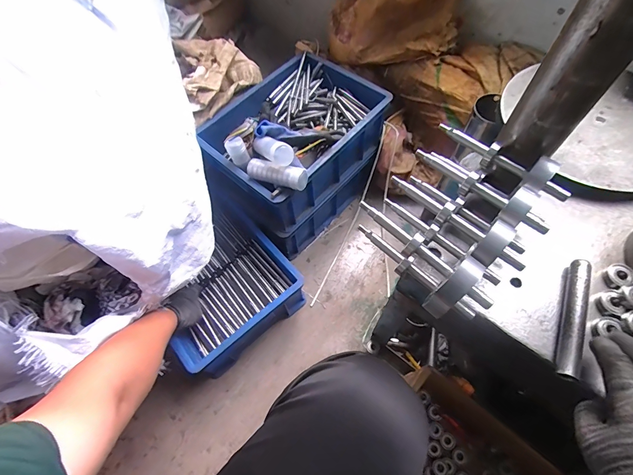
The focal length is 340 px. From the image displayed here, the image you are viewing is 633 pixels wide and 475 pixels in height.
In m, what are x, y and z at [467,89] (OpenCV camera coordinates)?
(0.366, -0.357, 0.813)

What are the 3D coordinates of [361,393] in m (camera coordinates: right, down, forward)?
(0.043, 0.149, 0.320)

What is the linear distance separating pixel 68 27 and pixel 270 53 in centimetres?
122.0

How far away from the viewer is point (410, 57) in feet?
2.958

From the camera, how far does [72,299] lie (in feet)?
1.696

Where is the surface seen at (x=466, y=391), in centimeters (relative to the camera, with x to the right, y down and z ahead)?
(32.2, 33.0, 72.1)

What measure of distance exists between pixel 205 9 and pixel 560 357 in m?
1.482

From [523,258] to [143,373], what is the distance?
52.1 centimetres

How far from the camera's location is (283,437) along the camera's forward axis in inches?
12.81

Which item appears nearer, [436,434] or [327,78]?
[436,434]

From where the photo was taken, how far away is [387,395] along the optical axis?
318 millimetres

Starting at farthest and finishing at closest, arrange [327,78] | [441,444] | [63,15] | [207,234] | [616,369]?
[327,78], [441,444], [207,234], [63,15], [616,369]

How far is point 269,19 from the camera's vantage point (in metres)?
1.350

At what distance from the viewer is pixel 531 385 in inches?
26.23

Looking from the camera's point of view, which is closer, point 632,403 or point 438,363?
point 632,403

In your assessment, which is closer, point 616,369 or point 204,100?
point 616,369

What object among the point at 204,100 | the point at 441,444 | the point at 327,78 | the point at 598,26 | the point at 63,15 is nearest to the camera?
the point at 598,26

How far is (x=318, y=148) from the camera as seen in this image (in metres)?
0.726

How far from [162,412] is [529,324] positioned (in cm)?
74.4

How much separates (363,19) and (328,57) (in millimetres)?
333

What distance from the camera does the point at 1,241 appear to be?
1.278ft

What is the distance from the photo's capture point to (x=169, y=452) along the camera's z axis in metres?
0.727

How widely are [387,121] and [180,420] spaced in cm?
90.4
